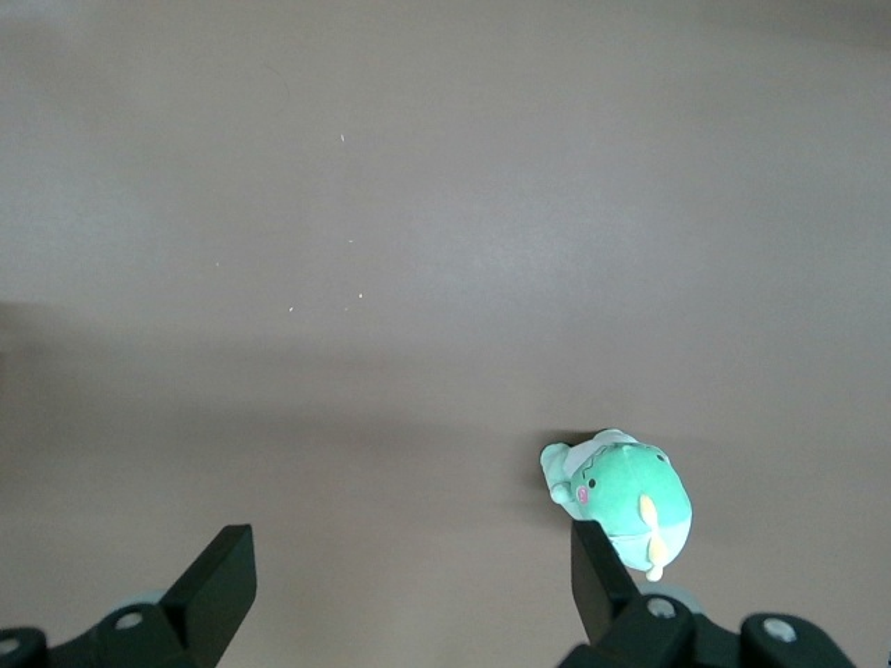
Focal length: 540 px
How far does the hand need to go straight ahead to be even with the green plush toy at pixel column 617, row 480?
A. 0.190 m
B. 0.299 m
B.
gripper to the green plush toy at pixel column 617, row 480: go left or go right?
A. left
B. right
B.
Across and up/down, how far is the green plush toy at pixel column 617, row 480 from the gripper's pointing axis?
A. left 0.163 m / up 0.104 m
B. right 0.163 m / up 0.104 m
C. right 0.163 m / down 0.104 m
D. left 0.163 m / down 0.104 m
C.
